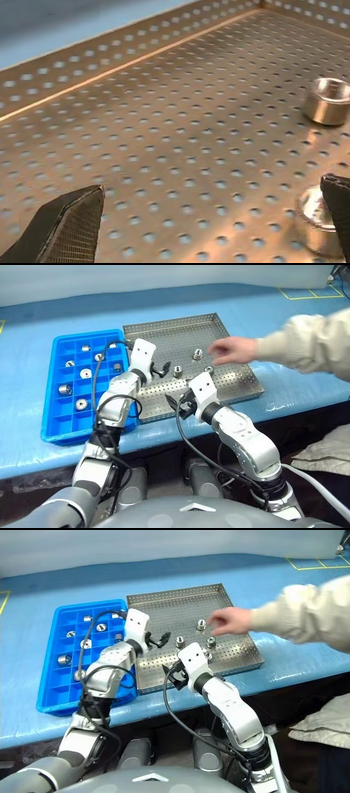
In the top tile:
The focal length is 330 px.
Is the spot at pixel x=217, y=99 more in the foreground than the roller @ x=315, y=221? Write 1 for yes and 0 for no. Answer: 0
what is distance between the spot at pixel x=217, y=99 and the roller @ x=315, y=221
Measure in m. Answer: 0.143 metres
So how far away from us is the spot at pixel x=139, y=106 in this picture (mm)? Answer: 289 millimetres
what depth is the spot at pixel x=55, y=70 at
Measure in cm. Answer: 29.6 centimetres
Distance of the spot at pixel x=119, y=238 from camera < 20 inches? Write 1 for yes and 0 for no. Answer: 1
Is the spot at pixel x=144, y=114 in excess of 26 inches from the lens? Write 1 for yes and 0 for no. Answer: 0
